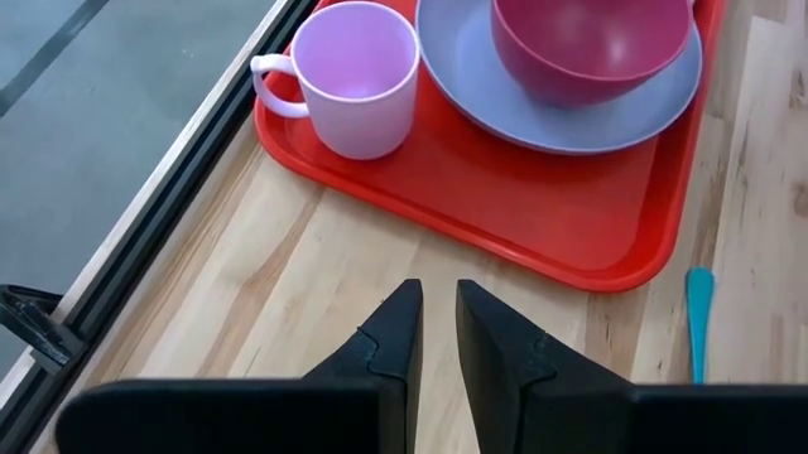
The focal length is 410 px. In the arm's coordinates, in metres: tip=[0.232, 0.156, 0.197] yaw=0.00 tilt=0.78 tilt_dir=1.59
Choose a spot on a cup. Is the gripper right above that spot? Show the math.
Cup: pixel (351, 62)
Spot straight below the gripper: (427, 374)
Gap right in the image ≈ -0.056 m
Gap up in the image ≈ 0.222 m
Image right, in the arm's axes = (cos(yaw), sin(yaw)) = (cos(0.00), sin(0.00)) = (1.000, 0.000)
Image up, in the arm's axes = (-sin(yaw), cos(yaw)) = (0.000, 1.000)
Move = gap right · image right + gap up · image up = -0.056 · (1.000, 0.000) + 0.222 · (0.000, 1.000) = (-0.056, 0.222) m
Target = tip + move = (0.232, 0.156) + (-0.056, 0.222) = (0.176, 0.378) m
Length of the move = √((-0.056)² + 0.222²) = 0.229 m
Lined up (within 0.02 m)? 0.229 ≥ 0.02, so no
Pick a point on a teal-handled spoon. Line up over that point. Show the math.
Teal-handled spoon: pixel (700, 276)
Spot straight below the gripper: (427, 374)
Gap right in the image ≈ 0.214 m
Gap up in the image ≈ 0.071 m
Image right, in the arm's axes = (cos(yaw), sin(yaw)) = (cos(0.00), sin(0.00)) = (1.000, 0.000)
Image up, in the arm's axes = (-sin(yaw), cos(yaw)) = (0.000, 1.000)
Move = gap right · image right + gap up · image up = 0.214 · (1.000, 0.000) + 0.071 · (0.000, 1.000) = (0.214, 0.071) m
Target = tip + move = (0.232, 0.156) + (0.214, 0.071) = (0.446, 0.227) m
Length of the move = √(0.214² + 0.071²) = 0.225 m
Lined up before moving (within 0.02 m)? 0.225 ≥ 0.02, so no
